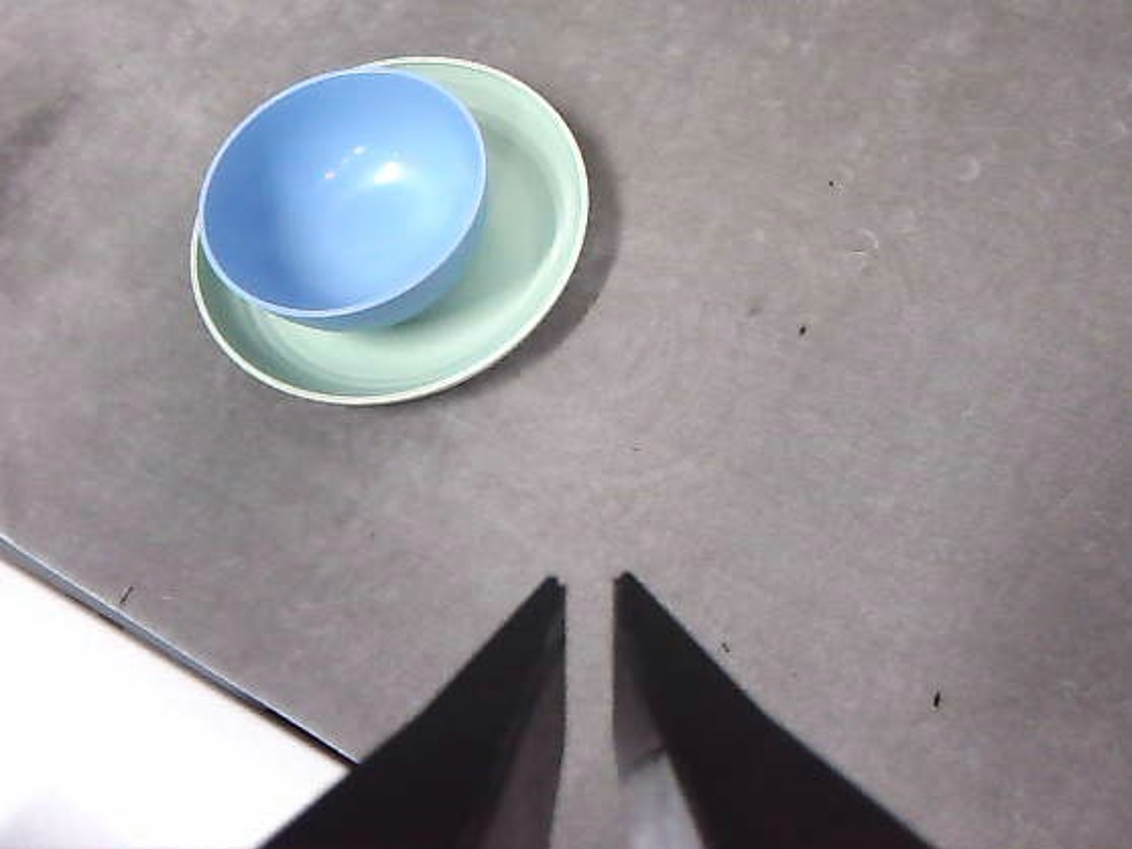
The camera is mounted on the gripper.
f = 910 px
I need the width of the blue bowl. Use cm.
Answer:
12.9
